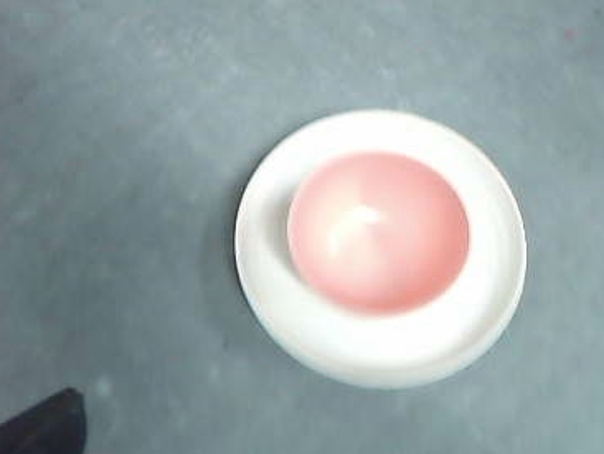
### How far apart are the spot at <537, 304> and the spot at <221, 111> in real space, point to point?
around 10.7 inches

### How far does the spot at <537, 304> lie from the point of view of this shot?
around 20.4 inches

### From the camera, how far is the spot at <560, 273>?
around 20.7 inches

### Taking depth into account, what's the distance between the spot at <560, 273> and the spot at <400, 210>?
around 4.9 inches

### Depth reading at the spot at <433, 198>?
around 19.9 inches

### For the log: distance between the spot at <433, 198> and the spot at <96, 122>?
around 10.0 inches

